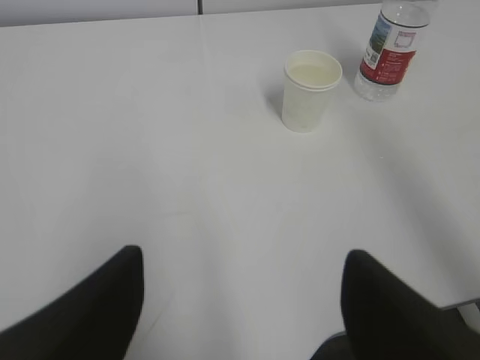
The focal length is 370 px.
Find the distance between the cup and the camera. A rough figure will do. Answer: Around 47 centimetres.
What is the lateral distance, with direction, from the gripper tips to the cup? A rough figure will do. Answer: 9 centimetres to the right.
In the wrist camera, up or down from the end effector centerline, how far is the cup? A rough figure will do. Answer: Nudge it 2 centimetres up.
